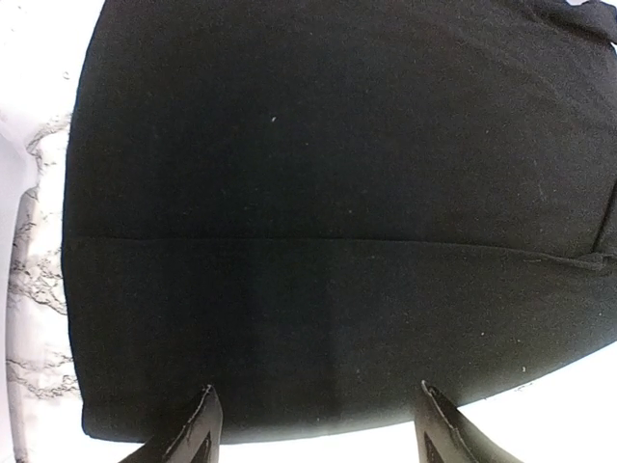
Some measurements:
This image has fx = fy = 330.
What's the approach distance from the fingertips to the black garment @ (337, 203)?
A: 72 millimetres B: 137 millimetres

B

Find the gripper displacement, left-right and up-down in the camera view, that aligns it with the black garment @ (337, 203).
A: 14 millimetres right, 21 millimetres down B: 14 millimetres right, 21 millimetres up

B

